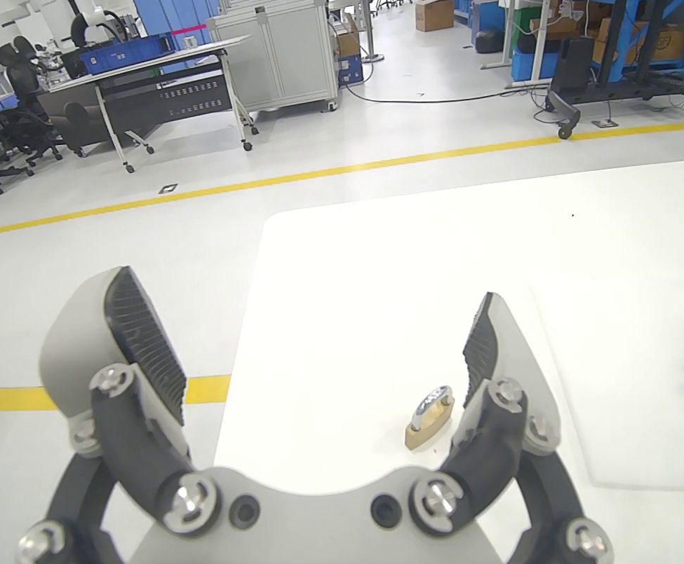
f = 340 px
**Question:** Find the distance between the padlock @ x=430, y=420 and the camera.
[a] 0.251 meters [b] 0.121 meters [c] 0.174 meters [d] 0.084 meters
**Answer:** [a]

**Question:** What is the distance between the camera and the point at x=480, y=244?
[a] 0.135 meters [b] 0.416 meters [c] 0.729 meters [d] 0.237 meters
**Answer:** [b]

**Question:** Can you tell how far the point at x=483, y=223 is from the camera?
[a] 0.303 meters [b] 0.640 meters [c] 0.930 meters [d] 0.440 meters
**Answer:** [d]

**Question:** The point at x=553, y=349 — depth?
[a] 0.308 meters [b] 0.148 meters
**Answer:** [a]

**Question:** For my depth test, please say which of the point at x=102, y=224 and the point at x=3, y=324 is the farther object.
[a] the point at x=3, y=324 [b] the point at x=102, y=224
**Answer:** [b]

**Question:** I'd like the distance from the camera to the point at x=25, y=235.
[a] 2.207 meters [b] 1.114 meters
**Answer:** [a]

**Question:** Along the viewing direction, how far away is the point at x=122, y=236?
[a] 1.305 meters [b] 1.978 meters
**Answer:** [b]

